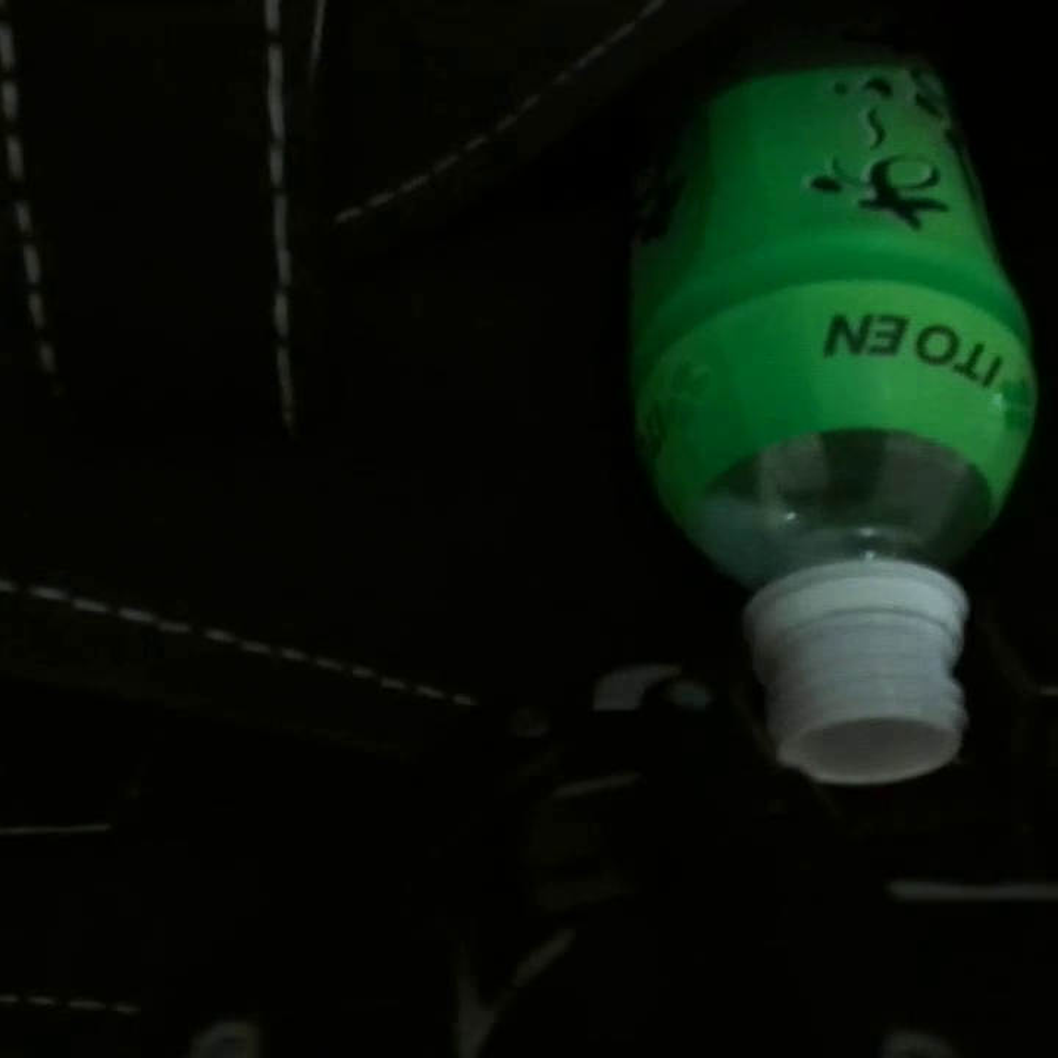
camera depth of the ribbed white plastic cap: 153 mm
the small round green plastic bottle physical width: 63 mm
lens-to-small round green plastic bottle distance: 160 mm
